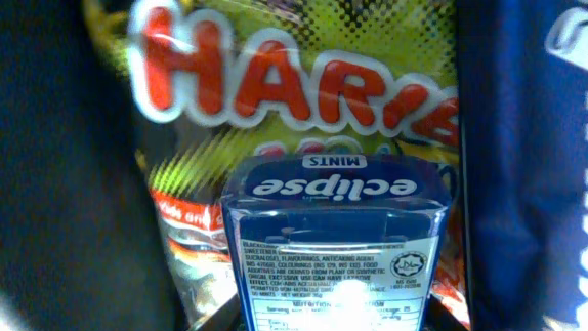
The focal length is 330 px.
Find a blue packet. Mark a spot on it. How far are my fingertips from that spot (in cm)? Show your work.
Where the fingertips would meet: at (326, 302), depth ~ 9.5 cm
Blue packet: at (335, 216), depth ~ 5.5 cm
Forward = object depth - fingertip depth = 5.5 - 9.5 = -4.0 cm
Right of the fingertips ~ 0.2 cm
Down from the fingertips ~ -2.8 cm
Distance = sqrt(forward**2 + right**2 + down**2) = sqrt((-4.0)**2 + 0.2**2 + (-2.8)**2) = 4.9 cm
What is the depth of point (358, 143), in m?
0.071
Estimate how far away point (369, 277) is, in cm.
6.0
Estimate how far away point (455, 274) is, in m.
0.089
